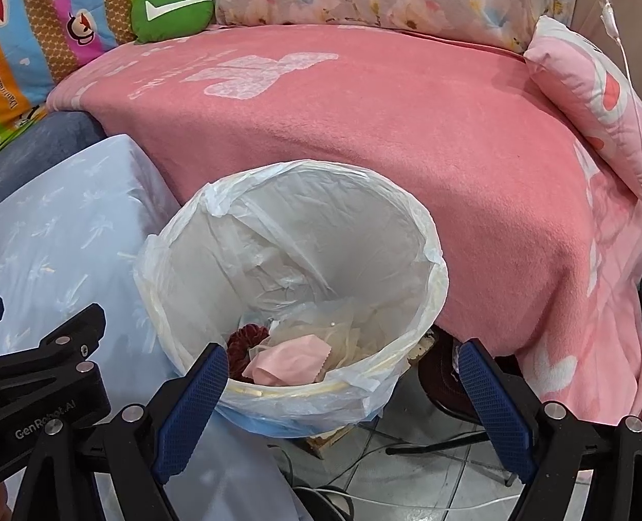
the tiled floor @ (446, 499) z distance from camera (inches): 25.8
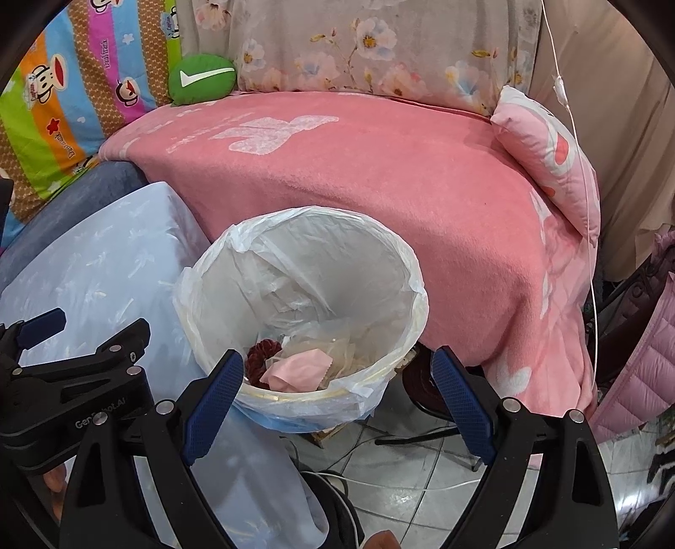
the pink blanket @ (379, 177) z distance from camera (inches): 13.8
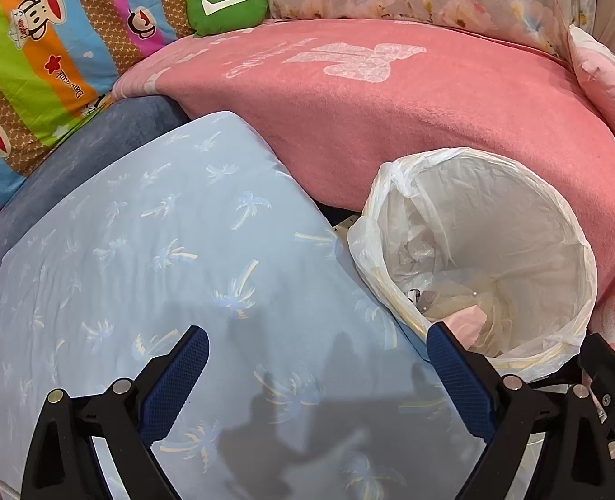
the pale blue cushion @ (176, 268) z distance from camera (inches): 9.6
